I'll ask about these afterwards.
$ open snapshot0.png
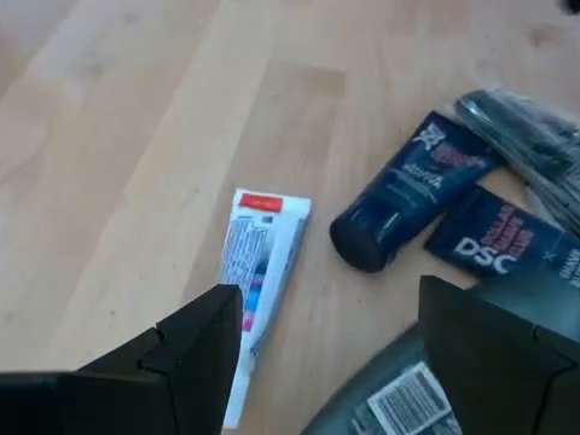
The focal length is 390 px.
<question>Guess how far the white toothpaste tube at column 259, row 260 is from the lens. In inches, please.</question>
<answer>6.3 inches</answer>
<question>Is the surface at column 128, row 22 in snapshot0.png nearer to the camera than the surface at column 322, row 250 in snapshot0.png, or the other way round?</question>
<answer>The surface at column 322, row 250 in snapshot0.png</answer>
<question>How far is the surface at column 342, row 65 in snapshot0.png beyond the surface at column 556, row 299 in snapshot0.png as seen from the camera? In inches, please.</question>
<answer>4.3 inches</answer>
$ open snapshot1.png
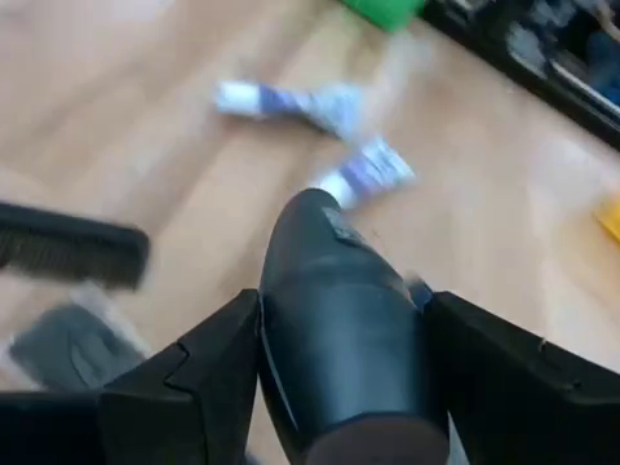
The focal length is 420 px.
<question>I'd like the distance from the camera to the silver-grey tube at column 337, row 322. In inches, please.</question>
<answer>3.5 inches</answer>
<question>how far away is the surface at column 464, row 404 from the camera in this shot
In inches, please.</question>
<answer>3.3 inches</answer>
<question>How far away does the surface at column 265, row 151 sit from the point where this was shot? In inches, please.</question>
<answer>9.8 inches</answer>
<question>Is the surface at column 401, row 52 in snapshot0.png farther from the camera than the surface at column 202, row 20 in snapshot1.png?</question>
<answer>No</answer>
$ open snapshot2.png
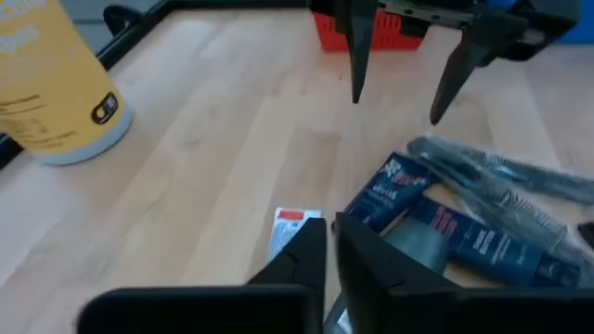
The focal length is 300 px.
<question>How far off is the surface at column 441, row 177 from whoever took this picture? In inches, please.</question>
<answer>9.6 inches</answer>
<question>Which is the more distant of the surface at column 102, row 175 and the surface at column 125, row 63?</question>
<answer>The surface at column 125, row 63</answer>
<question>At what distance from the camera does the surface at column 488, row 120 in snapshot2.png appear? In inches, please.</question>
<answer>11.4 inches</answer>
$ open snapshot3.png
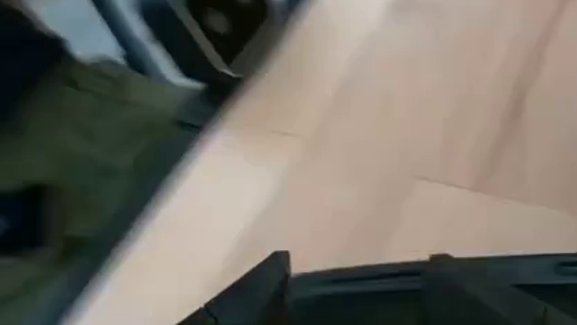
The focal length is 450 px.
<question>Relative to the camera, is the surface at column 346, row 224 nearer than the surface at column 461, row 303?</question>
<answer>No</answer>
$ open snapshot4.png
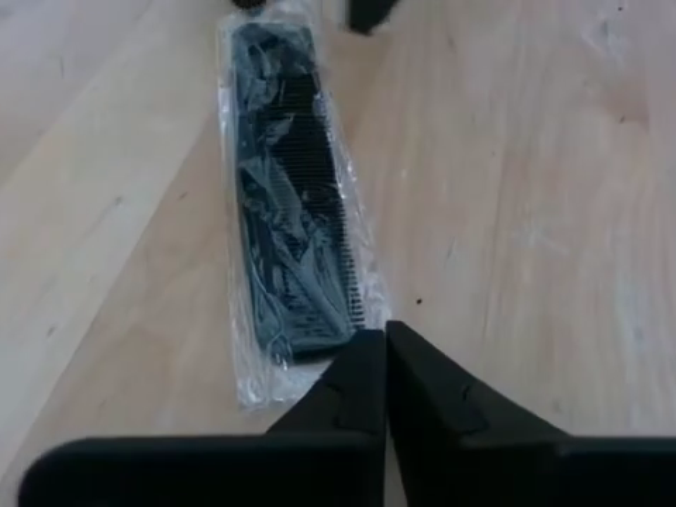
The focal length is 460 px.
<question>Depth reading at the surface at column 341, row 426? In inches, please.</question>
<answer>2.4 inches</answer>
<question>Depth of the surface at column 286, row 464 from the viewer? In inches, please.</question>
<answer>1.4 inches</answer>
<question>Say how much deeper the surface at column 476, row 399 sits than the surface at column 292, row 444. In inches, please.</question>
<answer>1.3 inches</answer>
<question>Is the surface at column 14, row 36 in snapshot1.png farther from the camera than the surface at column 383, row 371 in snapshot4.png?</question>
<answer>Yes</answer>
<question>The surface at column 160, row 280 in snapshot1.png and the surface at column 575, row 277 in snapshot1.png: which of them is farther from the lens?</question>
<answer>The surface at column 575, row 277 in snapshot1.png</answer>
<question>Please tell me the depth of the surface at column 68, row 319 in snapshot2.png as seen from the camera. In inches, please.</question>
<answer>8.3 inches</answer>
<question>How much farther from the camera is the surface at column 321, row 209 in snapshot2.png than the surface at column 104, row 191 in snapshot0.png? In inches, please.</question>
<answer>2.1 inches</answer>
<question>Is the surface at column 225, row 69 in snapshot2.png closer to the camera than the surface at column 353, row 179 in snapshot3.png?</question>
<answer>No</answer>
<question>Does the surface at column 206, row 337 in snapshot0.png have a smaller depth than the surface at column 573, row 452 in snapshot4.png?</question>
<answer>No</answer>
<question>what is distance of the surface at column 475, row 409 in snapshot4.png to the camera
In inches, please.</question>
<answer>2.6 inches</answer>
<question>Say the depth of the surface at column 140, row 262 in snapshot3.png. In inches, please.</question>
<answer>6.3 inches</answer>
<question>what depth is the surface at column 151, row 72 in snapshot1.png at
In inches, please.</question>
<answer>9.6 inches</answer>
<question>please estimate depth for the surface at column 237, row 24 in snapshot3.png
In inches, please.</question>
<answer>7.4 inches</answer>
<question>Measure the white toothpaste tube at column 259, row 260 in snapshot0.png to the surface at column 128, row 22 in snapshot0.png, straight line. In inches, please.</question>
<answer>7.7 inches</answer>
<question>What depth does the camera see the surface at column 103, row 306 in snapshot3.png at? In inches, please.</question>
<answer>6.0 inches</answer>
